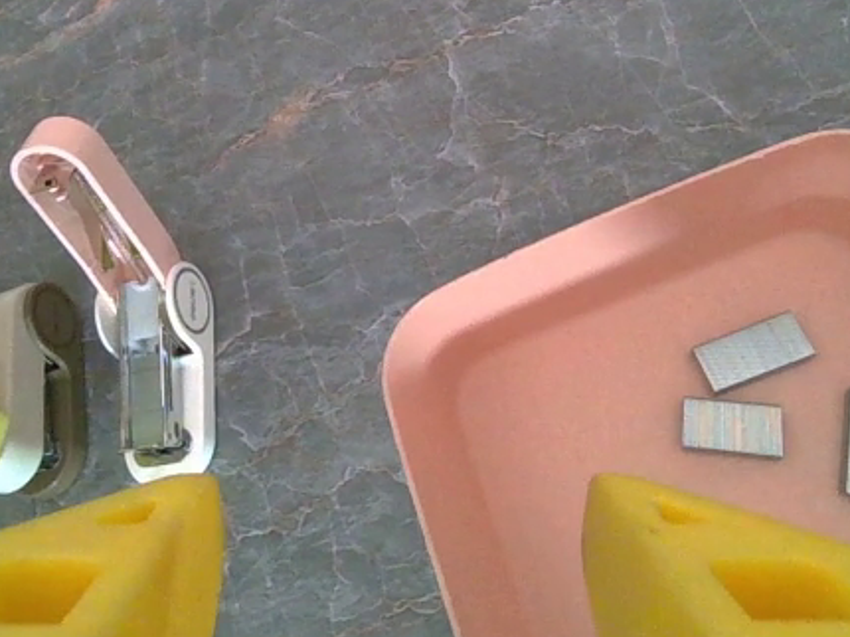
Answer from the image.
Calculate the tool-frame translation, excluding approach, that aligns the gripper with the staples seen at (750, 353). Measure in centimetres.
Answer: Right: 8.8 centimeters, down: 4.2 centimeters.
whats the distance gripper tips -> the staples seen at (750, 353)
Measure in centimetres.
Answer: approx 13.3 centimeters
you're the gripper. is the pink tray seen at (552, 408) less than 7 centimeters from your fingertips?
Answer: No.
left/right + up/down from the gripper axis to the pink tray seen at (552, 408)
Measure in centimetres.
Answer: Right: 4.0 centimeters, down: 6.4 centimeters.
